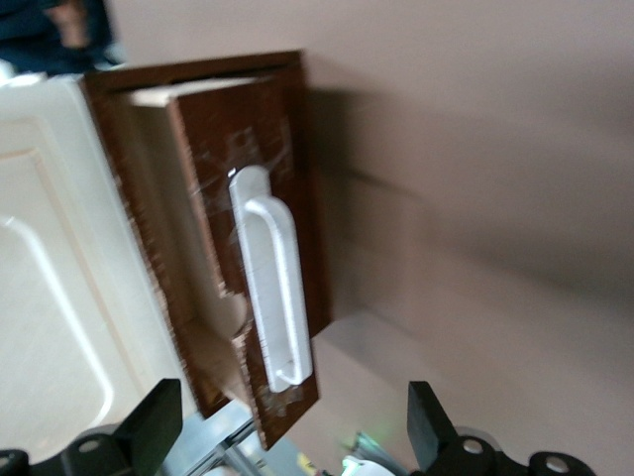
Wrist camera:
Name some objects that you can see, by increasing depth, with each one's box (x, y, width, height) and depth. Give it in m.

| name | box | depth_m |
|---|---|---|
| white cabinet door | [0, 80, 182, 381] | 0.330 |
| brown wooden drawer box | [83, 52, 248, 395] | 0.390 |

